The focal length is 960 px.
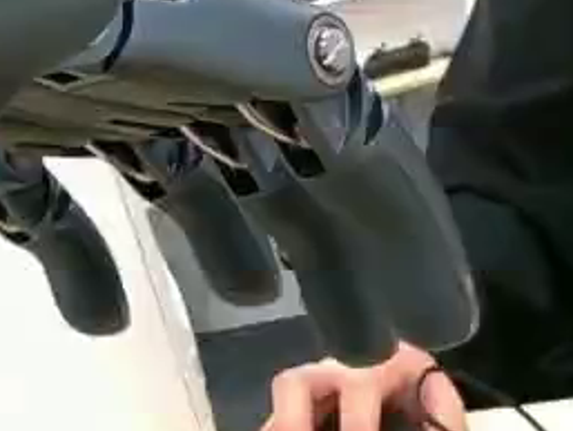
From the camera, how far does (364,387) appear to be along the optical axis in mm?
426

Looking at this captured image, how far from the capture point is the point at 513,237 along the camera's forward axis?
24.65 inches

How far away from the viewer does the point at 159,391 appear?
0.508m

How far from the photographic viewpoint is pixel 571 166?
63.8cm
